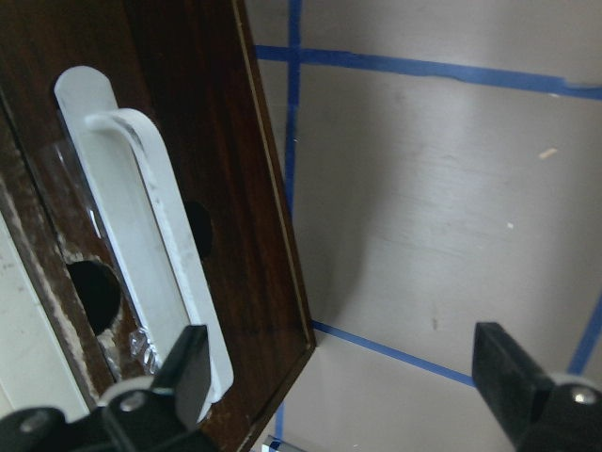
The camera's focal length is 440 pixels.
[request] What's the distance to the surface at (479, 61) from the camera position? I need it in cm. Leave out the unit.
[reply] 27
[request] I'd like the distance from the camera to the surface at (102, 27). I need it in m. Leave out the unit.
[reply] 0.22
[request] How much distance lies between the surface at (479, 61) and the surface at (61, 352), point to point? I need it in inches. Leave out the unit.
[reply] 11
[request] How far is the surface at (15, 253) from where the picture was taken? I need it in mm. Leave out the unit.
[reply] 186
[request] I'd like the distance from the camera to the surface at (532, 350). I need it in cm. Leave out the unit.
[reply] 33
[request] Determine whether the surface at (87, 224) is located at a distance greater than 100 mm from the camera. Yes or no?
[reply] yes
